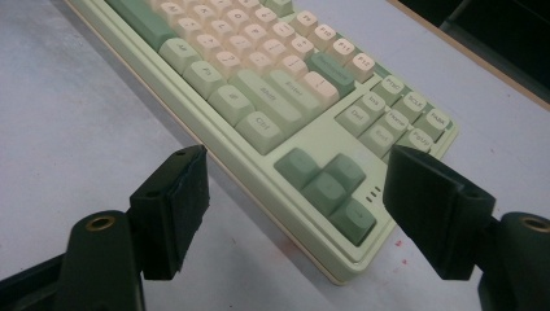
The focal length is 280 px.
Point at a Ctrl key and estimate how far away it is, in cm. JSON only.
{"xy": [257, 127], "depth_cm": 15.0}
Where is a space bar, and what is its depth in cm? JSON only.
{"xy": [148, 23], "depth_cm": 17.3}
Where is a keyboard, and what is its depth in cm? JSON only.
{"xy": [298, 112], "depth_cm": 16.4}
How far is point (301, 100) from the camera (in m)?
0.170
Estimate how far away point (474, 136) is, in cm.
26.7
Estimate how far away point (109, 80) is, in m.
0.174
